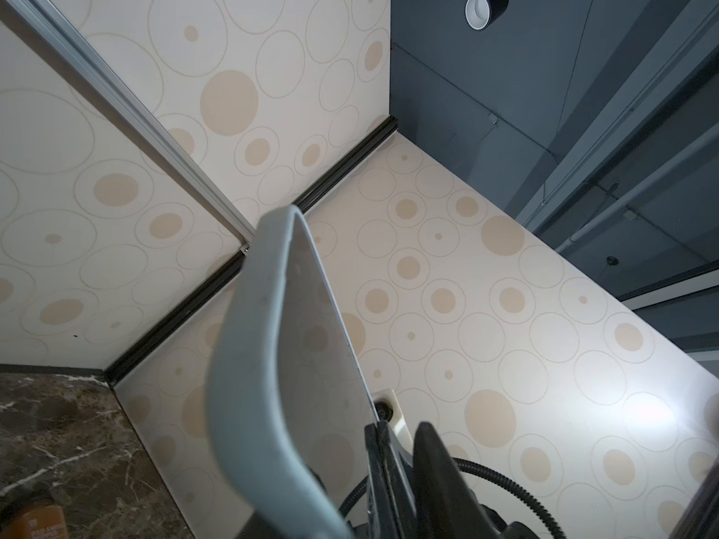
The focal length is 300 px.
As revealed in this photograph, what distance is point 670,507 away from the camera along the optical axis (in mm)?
561

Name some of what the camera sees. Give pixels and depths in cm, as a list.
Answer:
- brown jar (30,518): 35.0 cm

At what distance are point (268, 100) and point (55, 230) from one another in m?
0.392

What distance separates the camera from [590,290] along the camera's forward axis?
0.700 m

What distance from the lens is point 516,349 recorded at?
0.678 metres

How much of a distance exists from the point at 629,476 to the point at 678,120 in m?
2.207

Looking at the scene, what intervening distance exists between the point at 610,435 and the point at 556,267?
344 millimetres

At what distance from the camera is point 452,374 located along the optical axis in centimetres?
67.5

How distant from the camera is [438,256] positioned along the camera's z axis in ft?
2.533

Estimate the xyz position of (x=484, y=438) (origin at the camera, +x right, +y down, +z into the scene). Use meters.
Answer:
(0.263, 0.332, 0.629)

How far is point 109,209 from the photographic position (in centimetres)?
49.9

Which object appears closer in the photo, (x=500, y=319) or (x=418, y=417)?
(x=418, y=417)

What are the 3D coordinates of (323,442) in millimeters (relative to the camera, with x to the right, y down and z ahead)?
(-17, 76, 142)

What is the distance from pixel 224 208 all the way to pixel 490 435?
2.338 feet

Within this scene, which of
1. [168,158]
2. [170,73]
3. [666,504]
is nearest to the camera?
[170,73]

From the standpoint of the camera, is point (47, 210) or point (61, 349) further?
point (61, 349)

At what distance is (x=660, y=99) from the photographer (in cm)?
163.8

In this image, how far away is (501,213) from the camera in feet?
2.592
